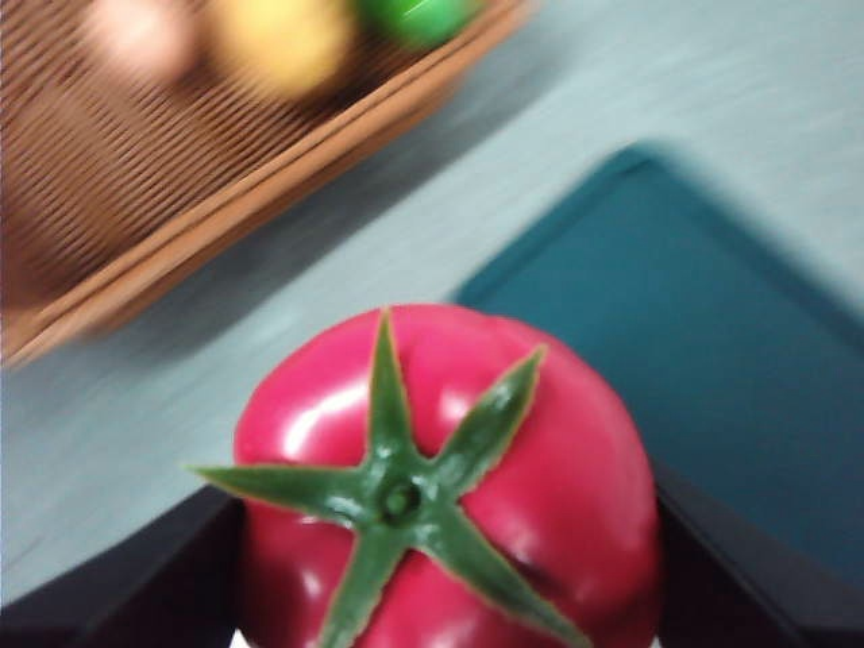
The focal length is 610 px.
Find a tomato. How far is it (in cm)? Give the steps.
Position in the image: (562, 502)
Edges: (204, 476), (651, 476)
Size in pixels = 651 - 204 = 447 px
True size ≈ 6.7 cm
Distance = focal length · true size / size in pixels = 610 · 6.7 / 447 = 9.1 cm
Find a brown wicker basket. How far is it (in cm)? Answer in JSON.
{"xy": [130, 188], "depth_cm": 30.2}
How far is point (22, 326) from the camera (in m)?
0.222
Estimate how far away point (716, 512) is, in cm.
9.3
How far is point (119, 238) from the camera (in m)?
0.294
